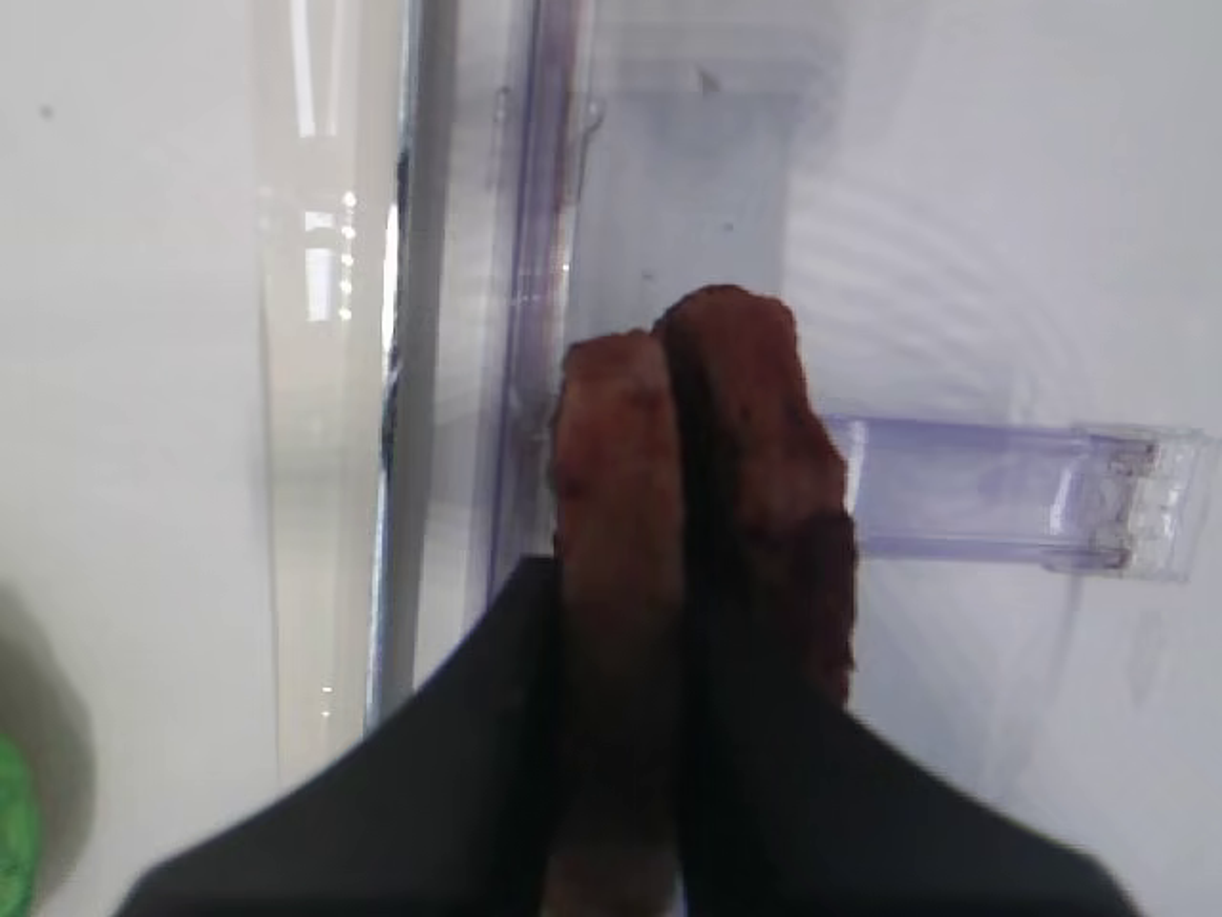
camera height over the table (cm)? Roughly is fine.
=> 19 centimetres
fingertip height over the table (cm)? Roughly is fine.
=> 8 centimetres
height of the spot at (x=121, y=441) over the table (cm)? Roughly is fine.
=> 0 centimetres
